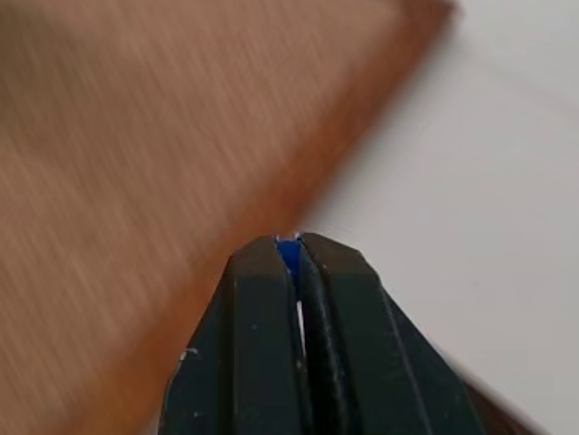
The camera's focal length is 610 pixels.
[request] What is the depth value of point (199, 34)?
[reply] It's about 0.208 meters away.
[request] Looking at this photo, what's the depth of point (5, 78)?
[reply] 0.177 meters.
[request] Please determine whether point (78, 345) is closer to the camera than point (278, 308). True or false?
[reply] False.
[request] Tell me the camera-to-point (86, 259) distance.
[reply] 0.157 meters, roughly.
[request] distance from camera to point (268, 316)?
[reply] Depth: 0.073 meters.
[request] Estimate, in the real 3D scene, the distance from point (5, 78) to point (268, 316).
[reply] Around 0.146 meters.
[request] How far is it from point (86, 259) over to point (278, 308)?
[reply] I get 0.098 meters.
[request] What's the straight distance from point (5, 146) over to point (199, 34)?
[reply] My estimate is 0.079 meters.
